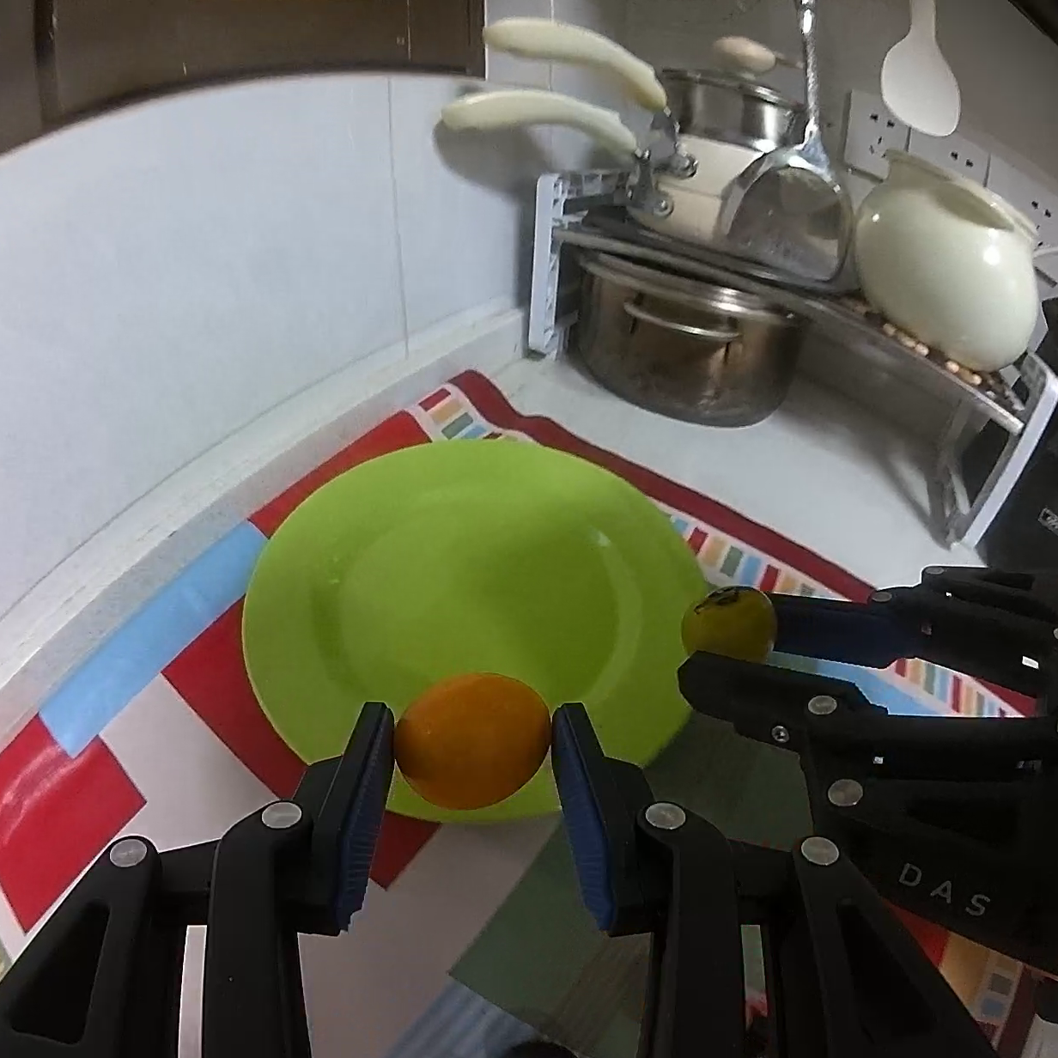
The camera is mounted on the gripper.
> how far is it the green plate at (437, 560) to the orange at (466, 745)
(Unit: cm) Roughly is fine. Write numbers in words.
seventeen centimetres
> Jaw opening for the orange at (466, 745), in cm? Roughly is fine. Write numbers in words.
three centimetres
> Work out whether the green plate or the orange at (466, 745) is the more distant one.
the green plate
